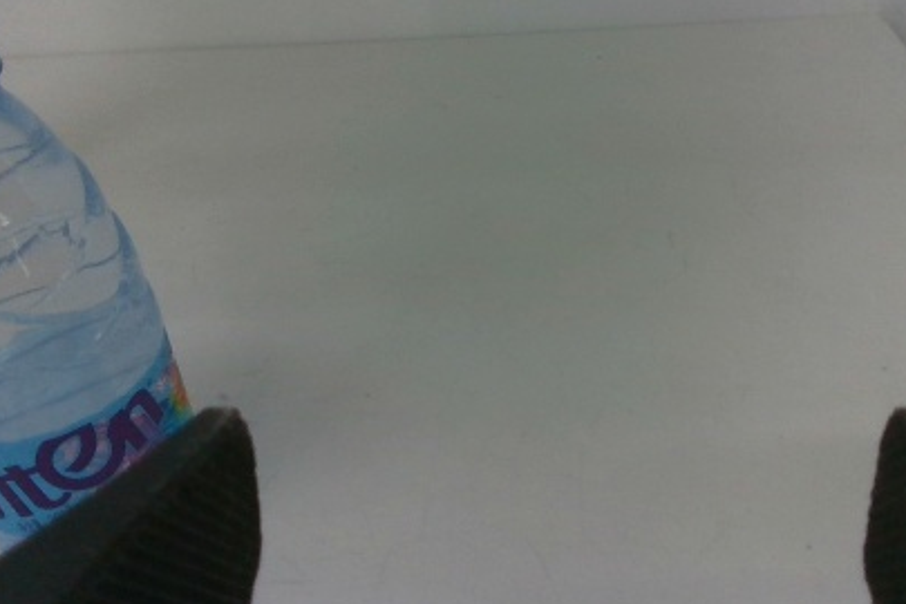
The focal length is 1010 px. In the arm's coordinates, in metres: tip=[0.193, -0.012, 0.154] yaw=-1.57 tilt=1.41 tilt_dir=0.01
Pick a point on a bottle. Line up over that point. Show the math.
Bottle: at (25, 329)
Spot straight below the gripper: below the image
Gap right in the image ≈ -0.129 m
Gap up in the image ≈ 0.115 m
Image right, in the arm's axes = (cos(yaw), sin(yaw)) = (cos(-1.57), sin(-1.57)) = (0.001, -1.000)
Image up, in the arm's axes = (-sin(yaw), cos(yaw)) = (1.000, 0.001)
Move = gap right * image right + gap up * image up = -0.129 * (0.001, -1.000) + 0.115 * (1.000, 0.001) = (0.115, 0.129) m
Target = tip + move = (0.193, -0.012) + (0.115, 0.129) = (0.308, 0.117) m
Distance to move = sqrt(0.115^2 + 0.129^2) = 0.173 m
Lined up already (within 0.02 m)? 0.173 >= 0.02, so no
